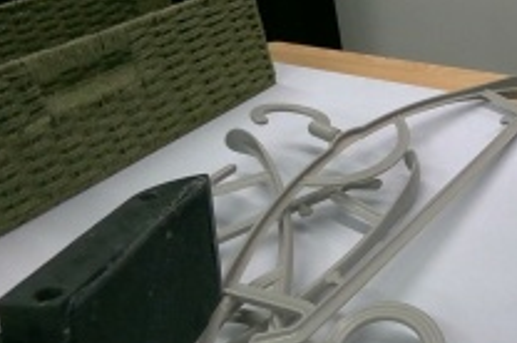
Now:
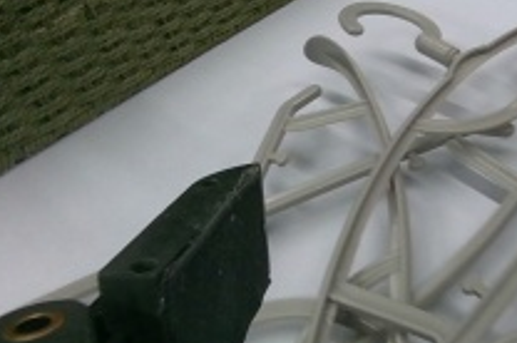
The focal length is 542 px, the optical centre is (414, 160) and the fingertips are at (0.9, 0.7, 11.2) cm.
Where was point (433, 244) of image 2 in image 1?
[315, 266]
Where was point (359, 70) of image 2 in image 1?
[265, 150]
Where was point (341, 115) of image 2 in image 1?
[251, 181]
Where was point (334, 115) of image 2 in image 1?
[245, 182]
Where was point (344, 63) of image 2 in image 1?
[254, 146]
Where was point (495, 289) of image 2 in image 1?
[349, 280]
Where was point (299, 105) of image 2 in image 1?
[219, 178]
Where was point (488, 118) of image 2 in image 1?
[359, 173]
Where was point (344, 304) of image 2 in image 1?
[234, 295]
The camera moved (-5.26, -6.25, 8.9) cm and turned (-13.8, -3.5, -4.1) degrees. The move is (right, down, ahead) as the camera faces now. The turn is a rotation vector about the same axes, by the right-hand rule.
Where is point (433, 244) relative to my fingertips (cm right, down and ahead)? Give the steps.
In image 1: (315, 266)
Lens distortion: small
With the camera's turn undone = (315, 266) rotated by (13.8, 3.5, 4.1) degrees = (348, 128)
Disparity in y = 128 − 244 = -116 px
Pixels from centre = 128 − 160 = -32 px
Depth = (focal length × move down − pixels from centre × move ahead) ÷ disparity = (542 × (-6.25) − (-32) × 8.9) ÷ (-116) = (-3387.5 − (-284.8)) ÷ (-116) = -3102.7 ÷ (-116) = 26.7 cm
Right of the camera = (x − centre x) × depth ÷ focal length = (433 − 414) × 26.7 ÷ 542 = 0.9 cm
Down from the camera = (y − centre y) × depth ÷ focal length = (244 − 160) × 26.7 ÷ 542 = 4.1 cm
Offset = (right, down, depth) − fingertips = (0.9, 4.1, 26.7) − (0.9, 0.7, 11.2) = (0.0, 3.4, 15.5) cm
Between the fingers? no
